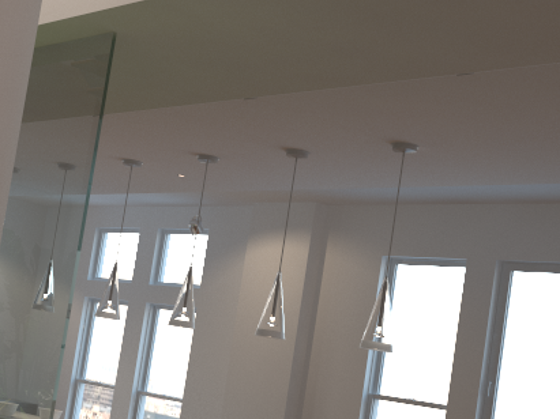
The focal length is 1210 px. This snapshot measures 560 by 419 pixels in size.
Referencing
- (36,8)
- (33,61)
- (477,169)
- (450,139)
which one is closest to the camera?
(36,8)

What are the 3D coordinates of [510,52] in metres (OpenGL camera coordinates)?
(0.60, 0.41, -3.31)

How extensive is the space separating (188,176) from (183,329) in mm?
2987

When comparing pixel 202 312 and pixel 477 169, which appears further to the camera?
pixel 202 312

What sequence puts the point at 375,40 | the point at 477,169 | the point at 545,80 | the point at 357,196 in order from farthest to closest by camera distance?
the point at 357,196
the point at 477,169
the point at 545,80
the point at 375,40

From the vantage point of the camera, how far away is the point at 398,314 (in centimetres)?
878

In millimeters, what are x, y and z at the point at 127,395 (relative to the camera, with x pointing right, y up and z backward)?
(-1350, -1653, -10624)

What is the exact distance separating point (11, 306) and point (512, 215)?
197 inches

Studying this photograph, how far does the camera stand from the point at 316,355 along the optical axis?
9094 millimetres

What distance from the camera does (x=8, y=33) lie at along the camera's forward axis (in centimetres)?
246

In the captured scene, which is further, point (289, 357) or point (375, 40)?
point (289, 357)

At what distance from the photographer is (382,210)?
8.94 m

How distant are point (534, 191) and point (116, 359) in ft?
15.8

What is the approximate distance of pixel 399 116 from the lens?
5328 millimetres

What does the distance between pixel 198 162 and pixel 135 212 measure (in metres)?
4.00

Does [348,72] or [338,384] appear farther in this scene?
[338,384]

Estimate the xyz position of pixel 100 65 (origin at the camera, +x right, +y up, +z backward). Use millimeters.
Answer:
(-539, 433, -3610)

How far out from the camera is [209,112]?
576 centimetres

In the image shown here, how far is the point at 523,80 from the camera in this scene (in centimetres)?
453

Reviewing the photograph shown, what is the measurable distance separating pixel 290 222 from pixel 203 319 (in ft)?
4.22

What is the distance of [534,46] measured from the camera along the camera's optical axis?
10.6 ft

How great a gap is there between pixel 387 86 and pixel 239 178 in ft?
9.22

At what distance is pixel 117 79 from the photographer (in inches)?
166
